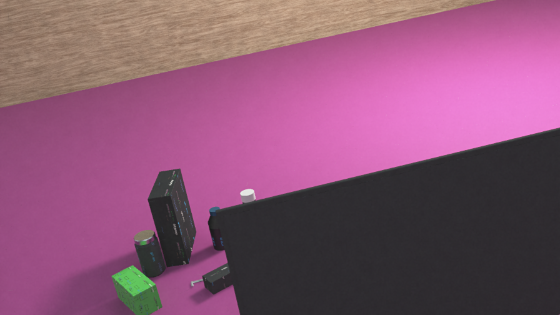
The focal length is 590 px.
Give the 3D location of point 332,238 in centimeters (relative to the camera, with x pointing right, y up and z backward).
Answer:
(7.9, -12.1, -88.6)

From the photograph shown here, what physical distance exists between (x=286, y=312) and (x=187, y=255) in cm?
73.2

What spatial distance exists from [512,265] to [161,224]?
0.907 metres

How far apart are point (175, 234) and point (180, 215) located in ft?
0.178

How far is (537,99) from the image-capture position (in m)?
2.277

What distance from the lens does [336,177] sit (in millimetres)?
1943

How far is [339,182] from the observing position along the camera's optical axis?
85.6 centimetres

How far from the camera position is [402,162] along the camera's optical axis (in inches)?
77.48

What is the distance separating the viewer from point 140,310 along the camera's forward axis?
1407mm

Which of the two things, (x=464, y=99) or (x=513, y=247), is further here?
(x=464, y=99)

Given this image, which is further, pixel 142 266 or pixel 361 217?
pixel 142 266

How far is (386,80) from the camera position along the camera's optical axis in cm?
282.0

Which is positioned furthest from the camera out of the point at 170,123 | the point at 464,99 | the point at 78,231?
the point at 170,123

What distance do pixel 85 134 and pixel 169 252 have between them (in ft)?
4.726

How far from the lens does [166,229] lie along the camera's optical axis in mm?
1563

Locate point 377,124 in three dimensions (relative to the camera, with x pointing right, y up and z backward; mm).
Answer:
(381, 131, -2322)

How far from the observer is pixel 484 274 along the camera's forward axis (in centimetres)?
96.7
